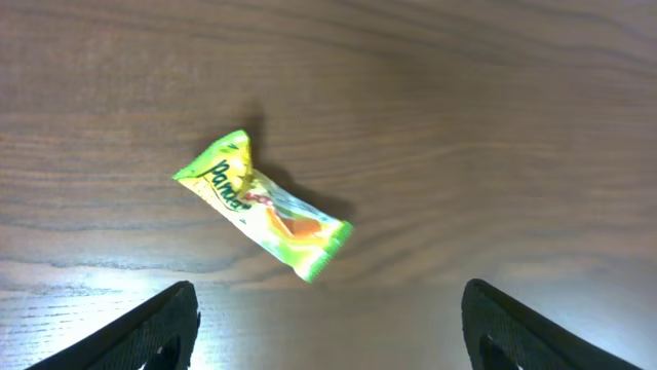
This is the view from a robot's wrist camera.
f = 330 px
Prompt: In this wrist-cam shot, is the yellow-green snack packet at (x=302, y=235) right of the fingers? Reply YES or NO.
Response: NO

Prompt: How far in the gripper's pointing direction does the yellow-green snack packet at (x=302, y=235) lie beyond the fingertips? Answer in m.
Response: roughly 0.134 metres

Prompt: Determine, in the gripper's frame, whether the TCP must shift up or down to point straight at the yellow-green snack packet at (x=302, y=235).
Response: down

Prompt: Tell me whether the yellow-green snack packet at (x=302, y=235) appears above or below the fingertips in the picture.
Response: above

